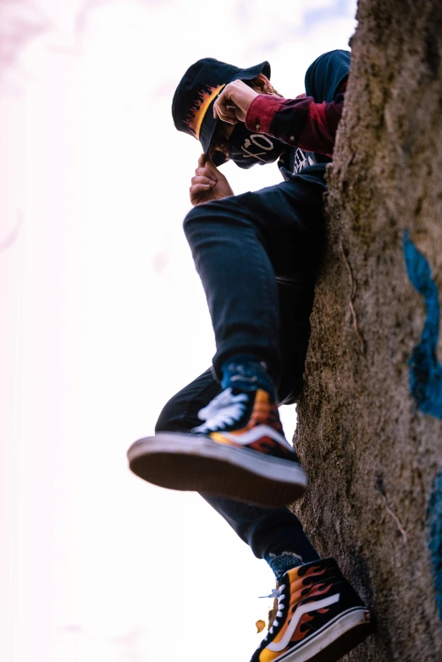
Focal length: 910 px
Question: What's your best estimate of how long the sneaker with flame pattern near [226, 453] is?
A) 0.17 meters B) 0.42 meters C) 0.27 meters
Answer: C

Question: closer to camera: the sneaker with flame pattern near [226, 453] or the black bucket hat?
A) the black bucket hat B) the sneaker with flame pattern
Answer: B

